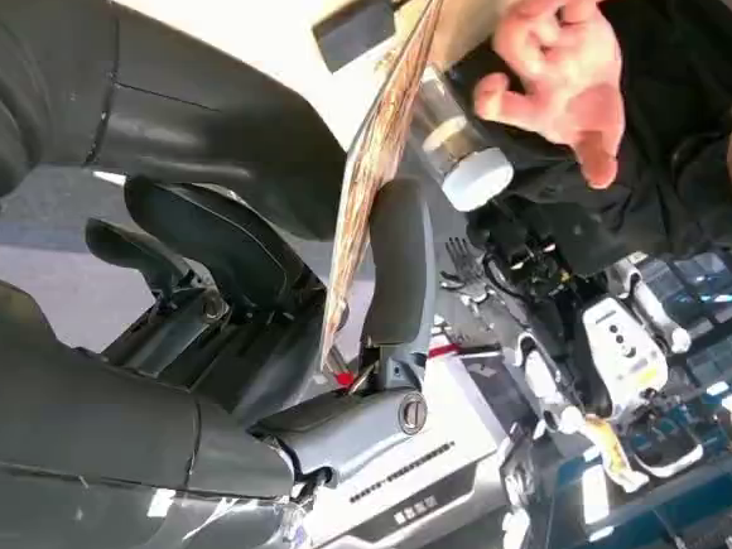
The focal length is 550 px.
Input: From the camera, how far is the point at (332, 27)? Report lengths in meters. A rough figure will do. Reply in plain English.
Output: The range from the camera to the point at (332, 27) is 0.45 meters.
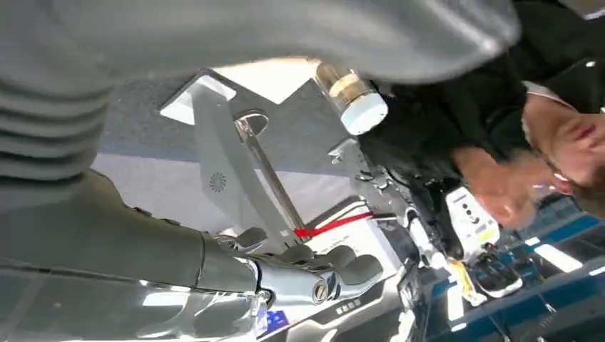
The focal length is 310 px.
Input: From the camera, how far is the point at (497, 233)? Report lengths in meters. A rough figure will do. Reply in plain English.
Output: The range from the camera to the point at (497, 233) is 1.67 meters.
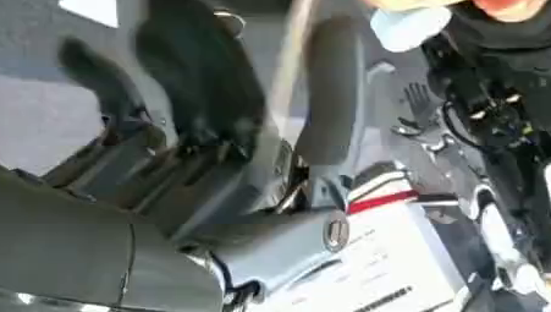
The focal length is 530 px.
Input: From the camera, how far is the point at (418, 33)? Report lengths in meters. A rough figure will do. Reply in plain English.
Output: The range from the camera to the point at (418, 33) is 0.42 meters.
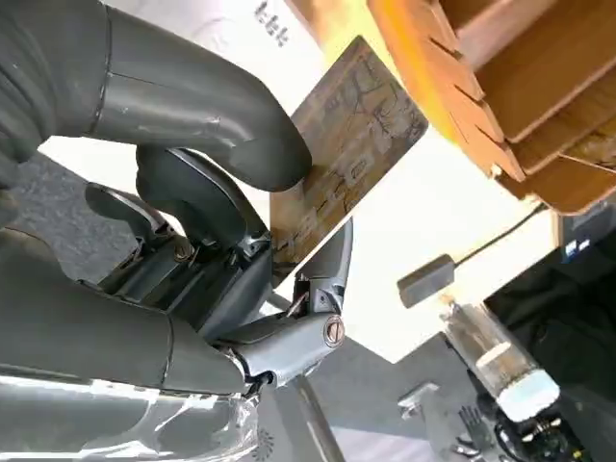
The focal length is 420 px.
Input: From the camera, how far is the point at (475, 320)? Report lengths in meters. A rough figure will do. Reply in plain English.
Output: The range from the camera to the point at (475, 320) is 0.53 meters.
